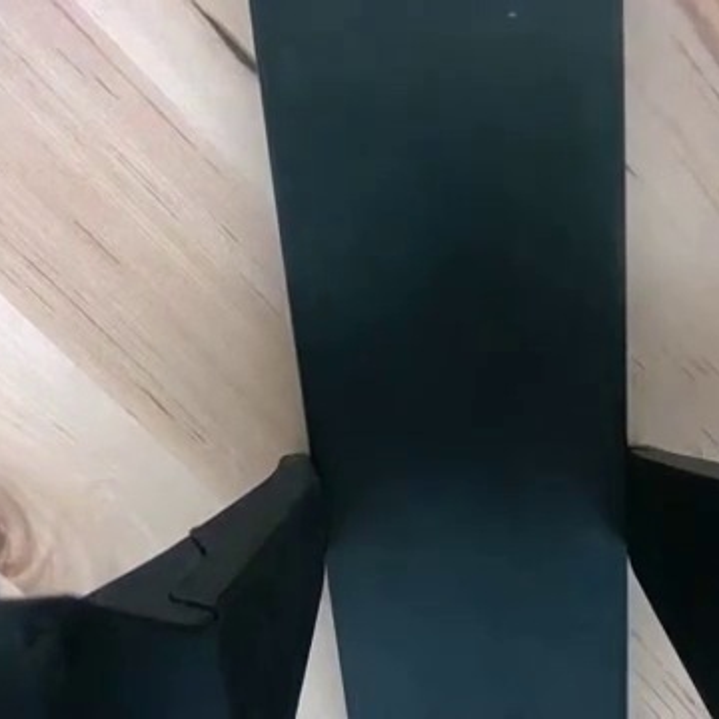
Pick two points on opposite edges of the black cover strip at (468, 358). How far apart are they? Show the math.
Real size ≈ 4.8 cm
Endpoints: (301, 360), (622, 357)
Apparent size = √((622 - 301)² + (360 - 357)²) = 321 px
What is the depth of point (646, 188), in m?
0.10
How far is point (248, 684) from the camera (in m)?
0.07
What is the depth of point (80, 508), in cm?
11.3
